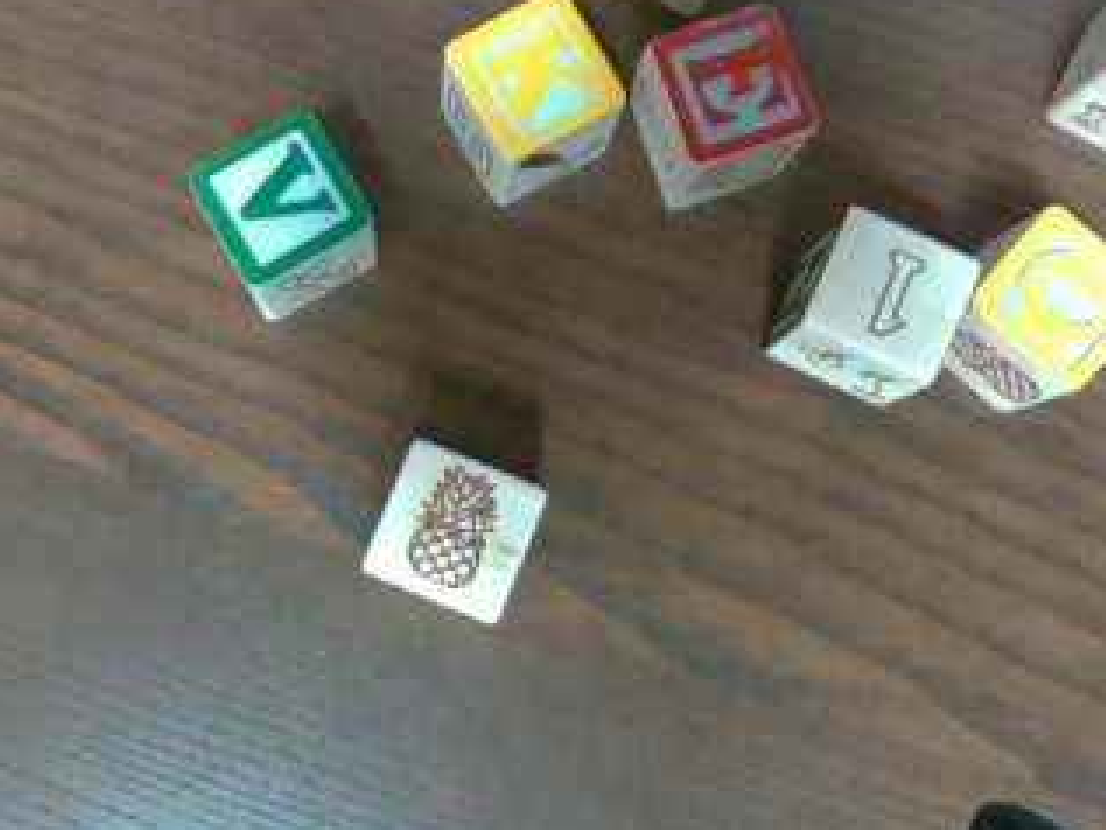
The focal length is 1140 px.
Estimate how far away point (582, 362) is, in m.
0.267
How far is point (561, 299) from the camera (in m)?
0.269
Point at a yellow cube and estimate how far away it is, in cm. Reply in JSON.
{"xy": [1062, 299], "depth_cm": 23.5}
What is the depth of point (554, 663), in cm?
25.9
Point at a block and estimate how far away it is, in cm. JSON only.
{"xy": [533, 89], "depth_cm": 24.2}
